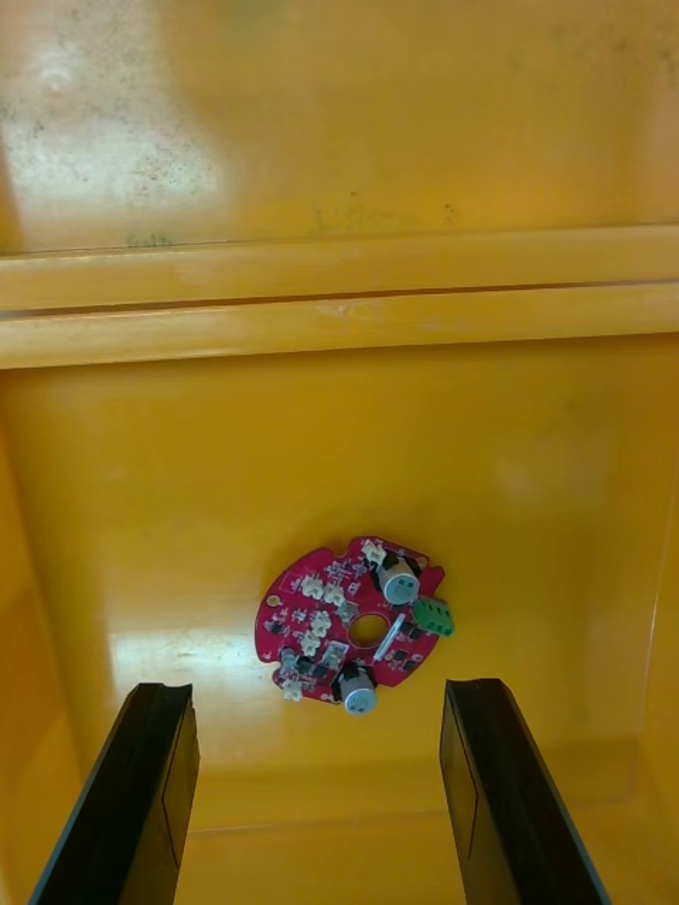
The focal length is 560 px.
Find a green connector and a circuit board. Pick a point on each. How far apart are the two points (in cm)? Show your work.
Green connector: at (427, 614), depth ≈ 25.8 cm
Circuit board: at (310, 620), depth ≈ 25.3 cm
Offset in the image plane ≈ 5.4 cm
Depth offset = 25.8 - 25.3 = 0.5 cm
Total distance = sqrt(offset in the image plane^2 + depth offset^2) = sqrt(5.4^2 + 0.5^2) = 5.4 cm
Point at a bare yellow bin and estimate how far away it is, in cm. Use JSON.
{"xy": [225, 300], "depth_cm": 16.4}
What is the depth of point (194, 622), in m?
0.266
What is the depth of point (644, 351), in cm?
23.7
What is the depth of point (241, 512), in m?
0.251
